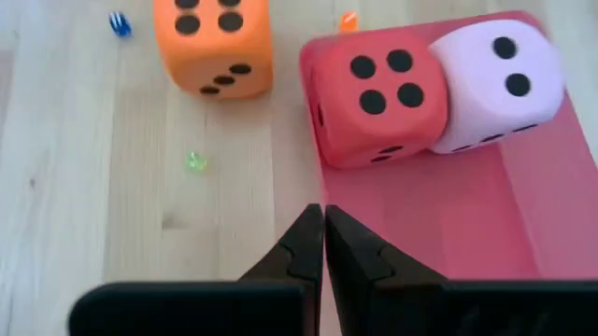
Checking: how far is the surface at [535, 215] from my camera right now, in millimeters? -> 263 mm
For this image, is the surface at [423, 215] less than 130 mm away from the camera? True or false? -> False
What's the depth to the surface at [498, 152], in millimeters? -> 273 mm
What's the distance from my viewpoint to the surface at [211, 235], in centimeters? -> 25.0 cm
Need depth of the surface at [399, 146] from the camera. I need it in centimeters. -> 20.9 cm
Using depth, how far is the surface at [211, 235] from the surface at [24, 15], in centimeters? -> 28.0 cm
